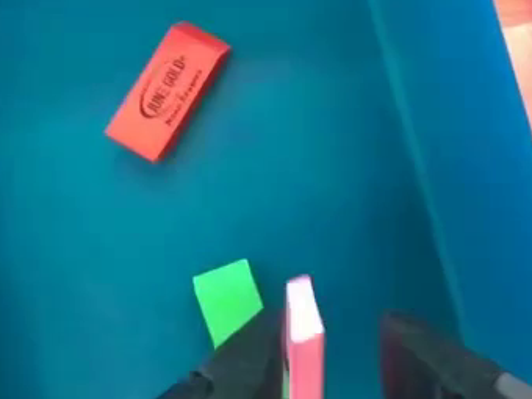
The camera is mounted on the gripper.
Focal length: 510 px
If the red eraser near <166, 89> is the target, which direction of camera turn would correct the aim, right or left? Left.
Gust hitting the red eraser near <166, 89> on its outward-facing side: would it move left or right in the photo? Right.
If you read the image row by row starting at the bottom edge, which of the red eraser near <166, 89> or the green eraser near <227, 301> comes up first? The green eraser.
